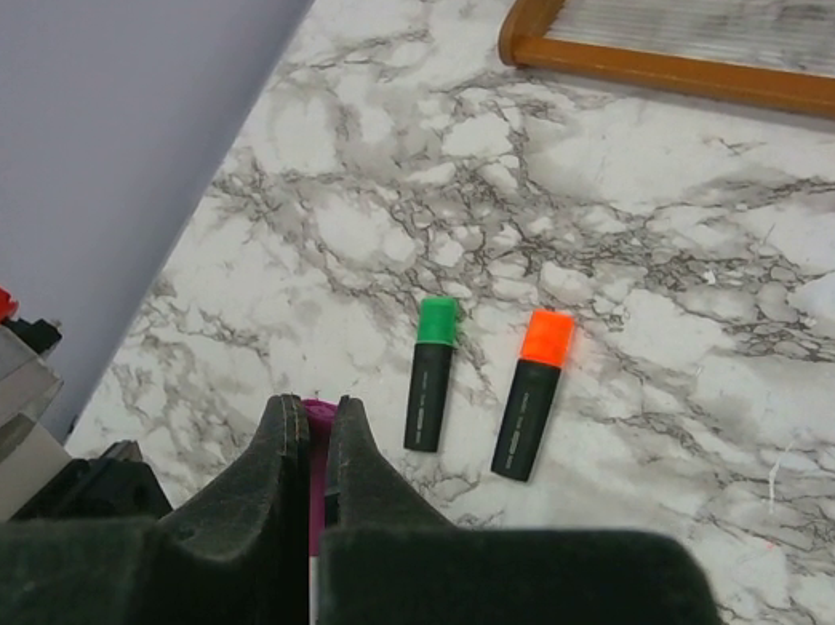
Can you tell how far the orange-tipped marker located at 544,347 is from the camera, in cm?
38.9 cm

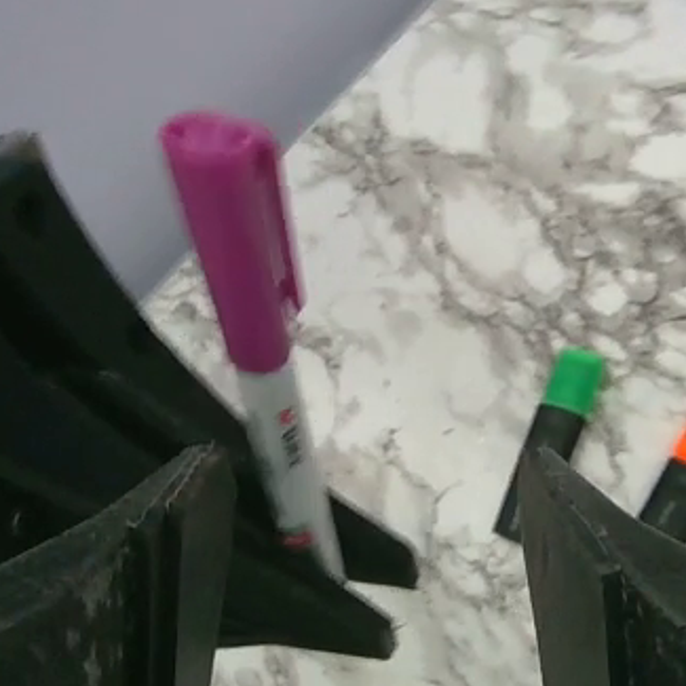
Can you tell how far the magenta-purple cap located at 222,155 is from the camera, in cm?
10.4 cm

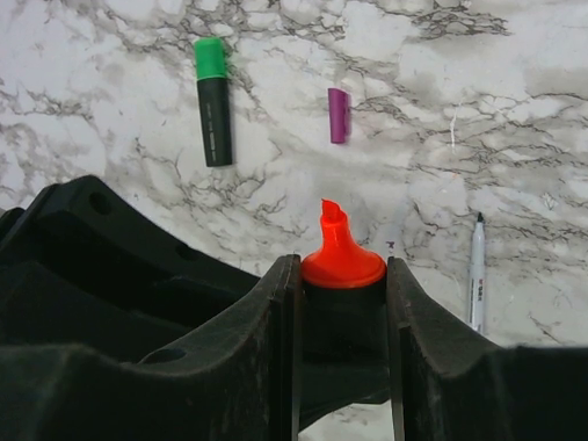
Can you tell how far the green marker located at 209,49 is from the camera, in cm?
37.7 cm

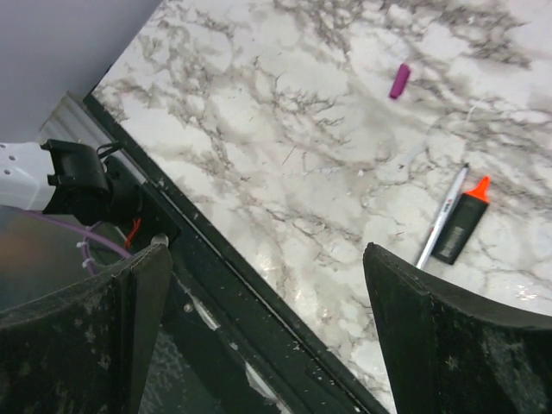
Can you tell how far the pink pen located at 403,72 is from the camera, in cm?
40.3 cm

